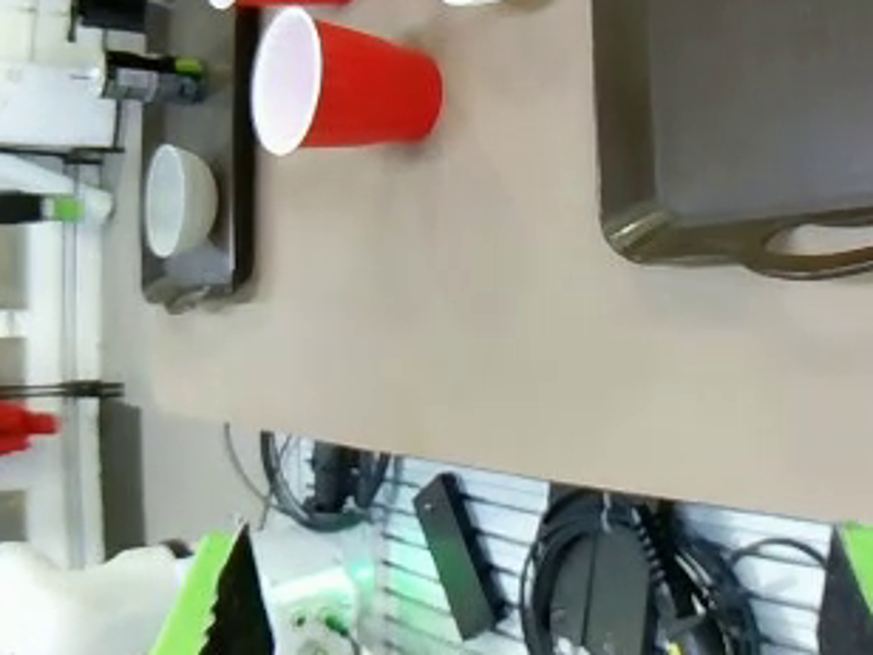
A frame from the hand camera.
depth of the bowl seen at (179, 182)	99 centimeters
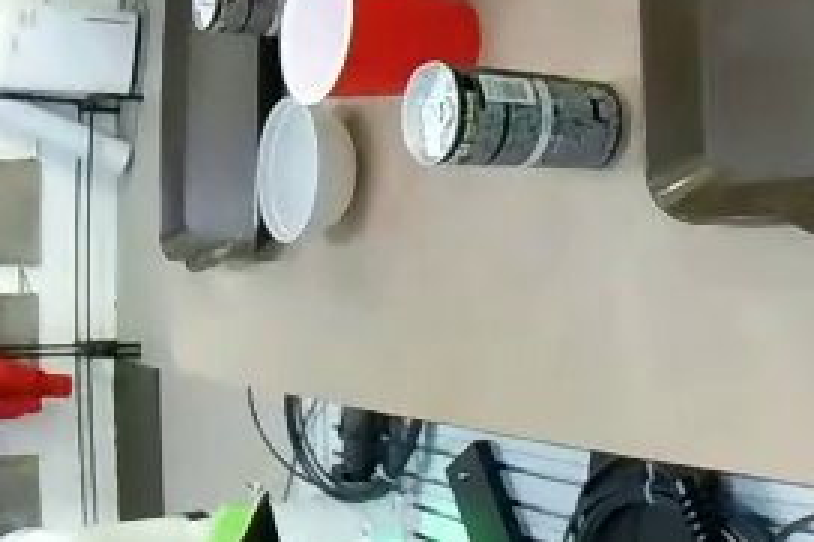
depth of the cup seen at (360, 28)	64 centimeters
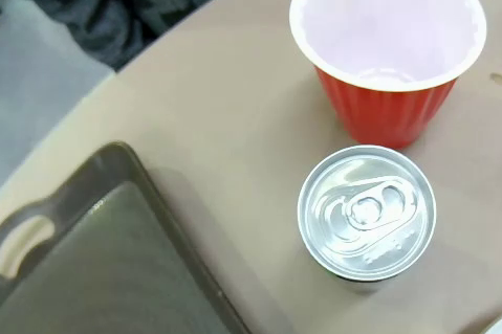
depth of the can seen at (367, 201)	13 centimeters
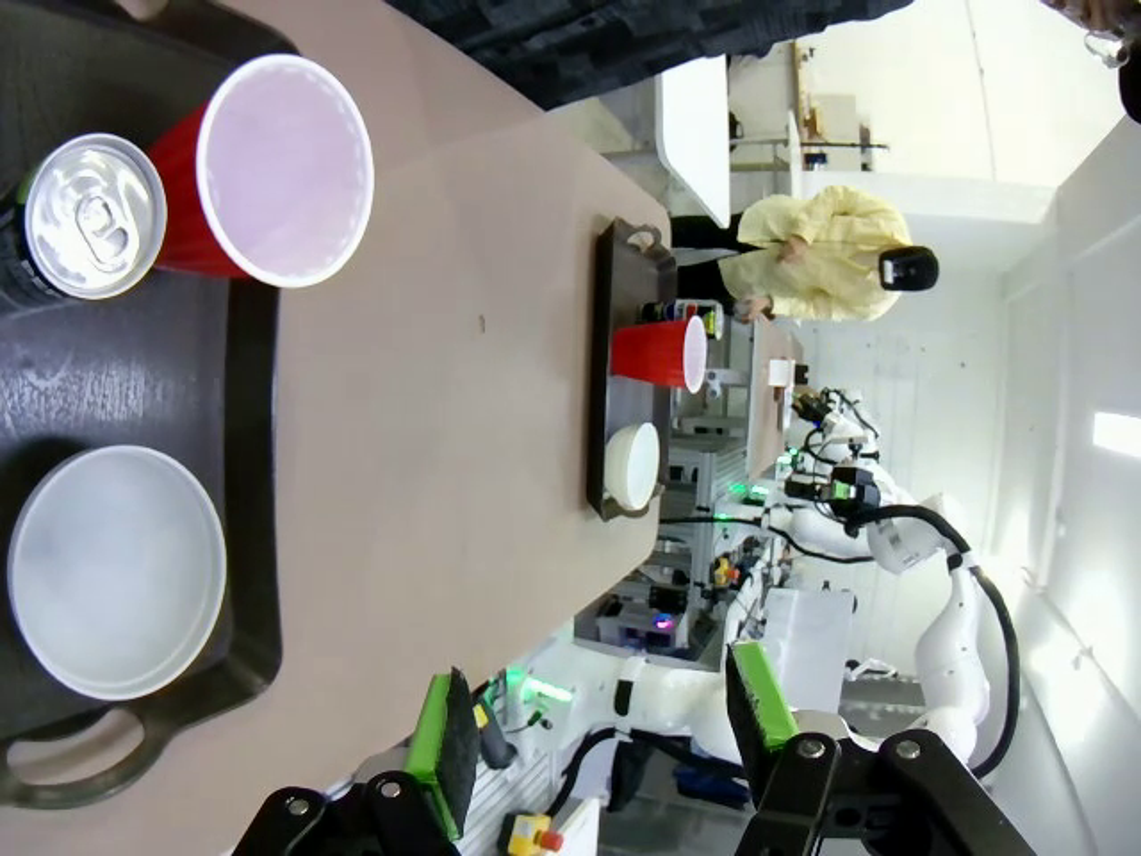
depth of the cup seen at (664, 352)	79 centimeters
